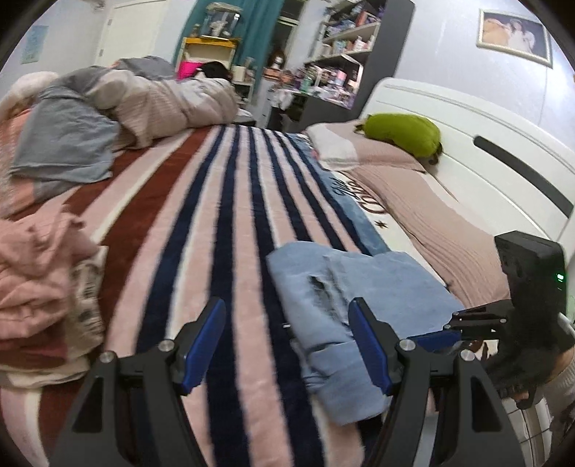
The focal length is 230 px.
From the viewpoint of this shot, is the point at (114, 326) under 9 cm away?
No
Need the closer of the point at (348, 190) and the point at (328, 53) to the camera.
The point at (348, 190)
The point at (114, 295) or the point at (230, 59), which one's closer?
The point at (114, 295)
